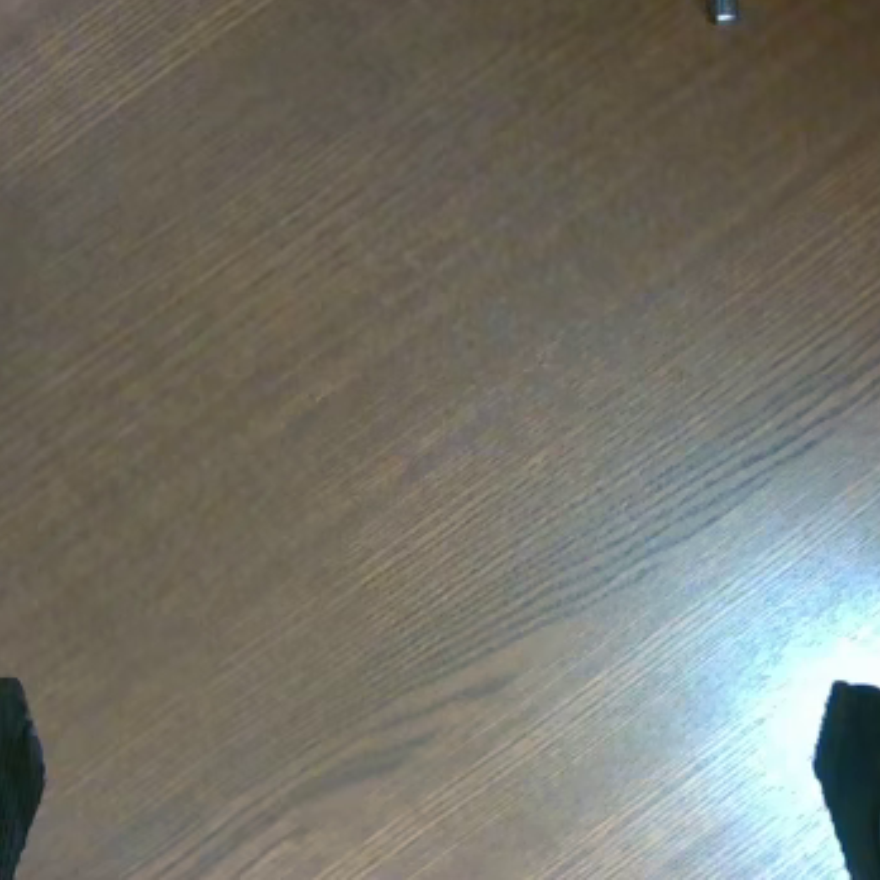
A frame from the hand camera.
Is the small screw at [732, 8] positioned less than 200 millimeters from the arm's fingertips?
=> No.
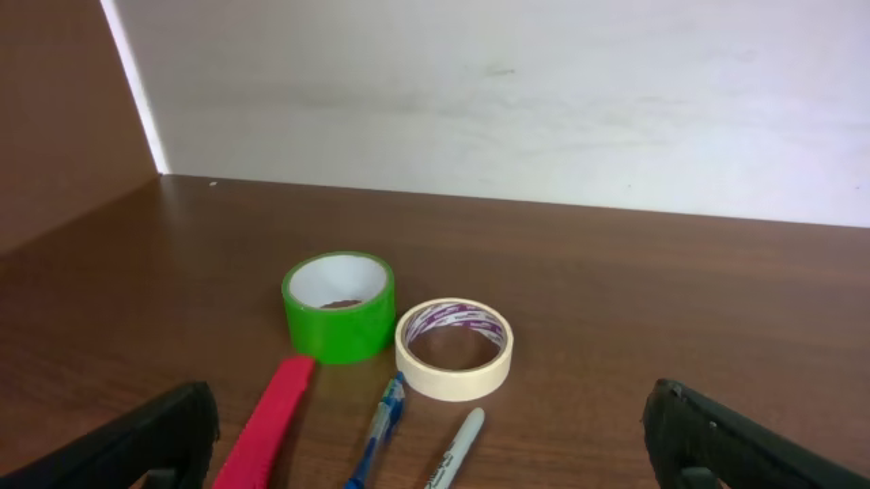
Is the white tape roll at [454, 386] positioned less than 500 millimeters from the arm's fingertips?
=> Yes.
